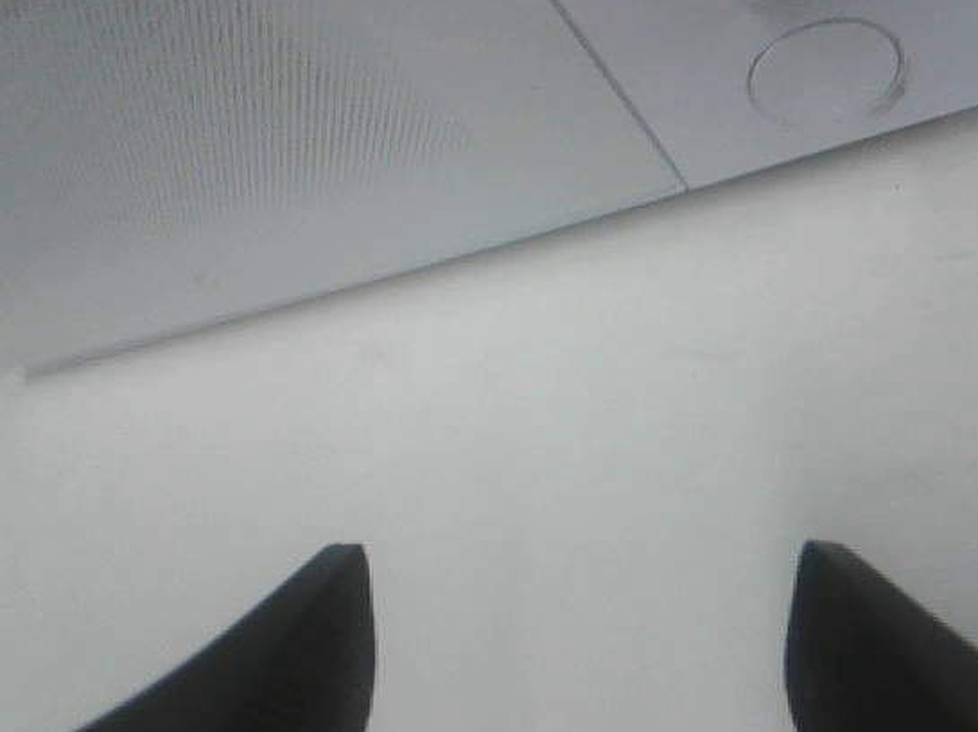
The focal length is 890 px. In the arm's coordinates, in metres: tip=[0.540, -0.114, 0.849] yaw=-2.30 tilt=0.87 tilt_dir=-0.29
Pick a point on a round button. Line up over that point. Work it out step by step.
Round button: at (826, 72)
Spot straight below the gripper: (773, 673)
Offset right in the picture ≈ 0.035 m
Offset up in the picture ≈ 0.133 m
Picture right, in the arm's axes = (cos(yaw), sin(yaw)) = (cos(-2.30), sin(-2.30)) = (-0.666, -0.746)
Picture up, in the arm's axes = (-sin(yaw), cos(yaw)) = (0.746, -0.666)
Move = offset right × picture right + offset up × picture up = 0.035 × (-0.666, -0.746) + 0.133 × (0.746, -0.666) = (0.076, -0.115) m
New position = tip + move = (0.540, -0.114) + (0.076, -0.115) = (0.616, -0.229) m
Length of the move = √(0.076² + (-0.115)²) = 0.138 m
Lined up to begin with (within 0.02 m)? 0.138 ≥ 0.02, so no
